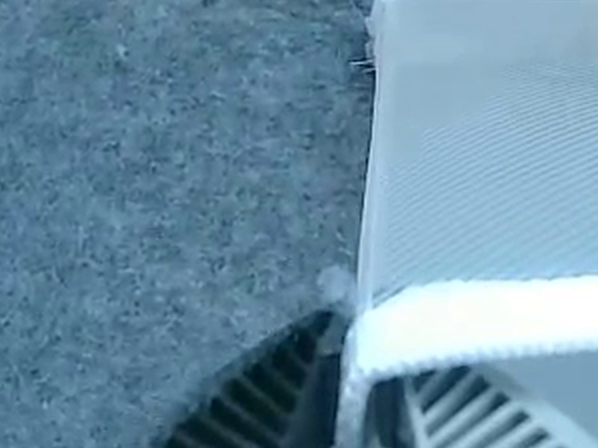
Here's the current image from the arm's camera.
The z-distance from the camera to point (25, 395) is 27.7 cm.
The z-distance from the camera to point (163, 191) is 27.9 cm.
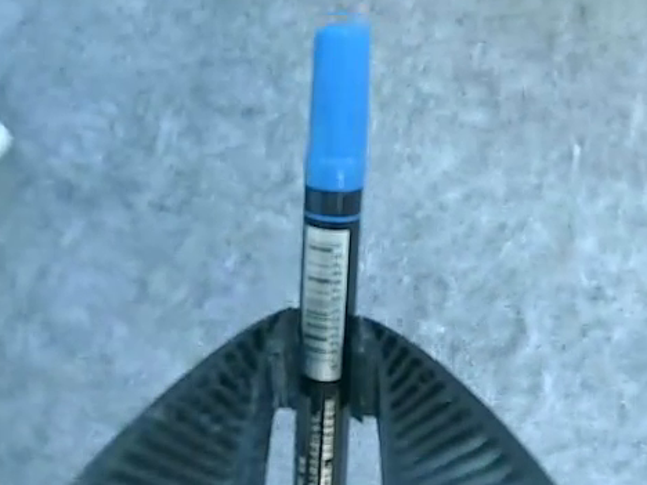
The z-distance from the camera to point (137, 409) is 20.8 cm.
The z-distance from the camera to the blue-capped pen at (331, 230) is 11.5 cm.
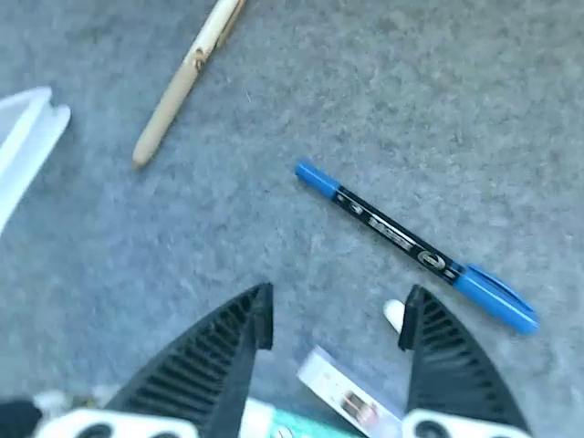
The z-distance from the camera to the blue marker at (416, 246) is 20.8 cm.
The z-distance from the camera to point (70, 22) is 27.7 cm.
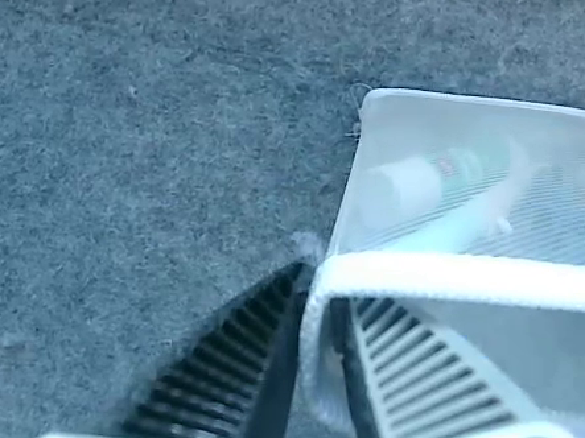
The z-distance from the camera to point (229, 8) is 28.4 cm.
The z-distance from the camera to point (156, 63) is 28.5 cm.
